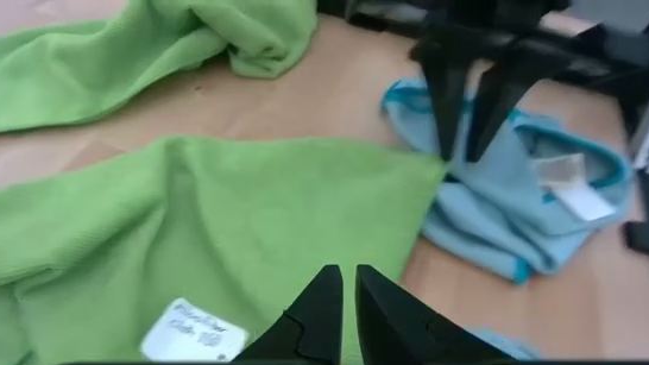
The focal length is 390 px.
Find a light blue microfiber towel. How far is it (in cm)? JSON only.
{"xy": [497, 220], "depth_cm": 26.2}
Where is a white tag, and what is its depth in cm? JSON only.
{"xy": [190, 337], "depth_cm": 20.2}
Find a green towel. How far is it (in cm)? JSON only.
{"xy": [38, 77], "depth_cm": 30.9}
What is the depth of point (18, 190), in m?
0.229
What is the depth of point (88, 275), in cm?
20.3
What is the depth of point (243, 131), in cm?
31.5
